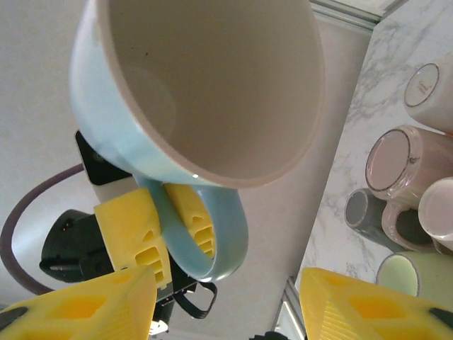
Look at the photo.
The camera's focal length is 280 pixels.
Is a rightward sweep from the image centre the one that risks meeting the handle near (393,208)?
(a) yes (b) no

(a)

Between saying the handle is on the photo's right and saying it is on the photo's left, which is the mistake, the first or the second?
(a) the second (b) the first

(a)

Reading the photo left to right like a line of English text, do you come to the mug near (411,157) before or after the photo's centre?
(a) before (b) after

(b)

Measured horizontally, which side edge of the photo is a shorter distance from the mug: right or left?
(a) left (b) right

(b)

